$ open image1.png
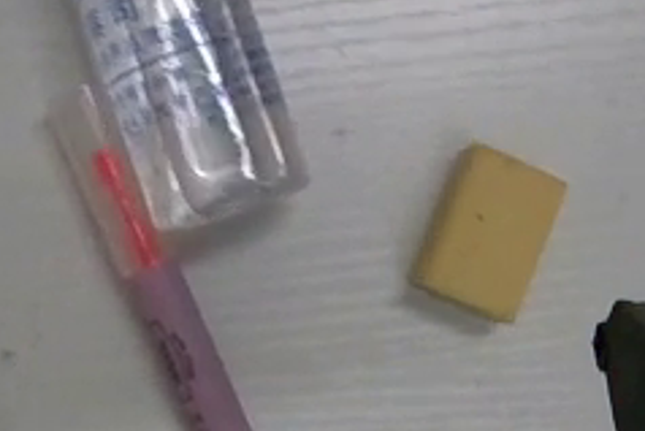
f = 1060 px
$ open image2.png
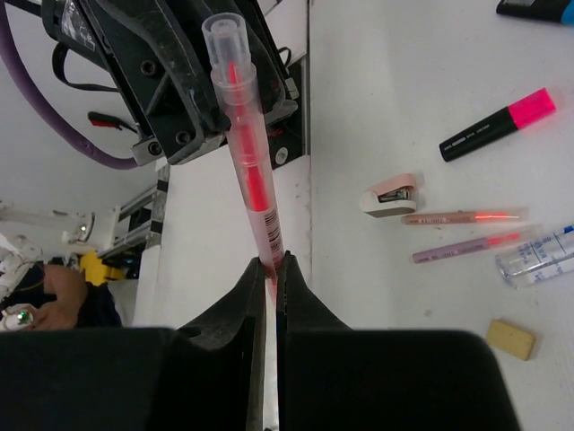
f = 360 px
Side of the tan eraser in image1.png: right.
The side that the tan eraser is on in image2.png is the right.
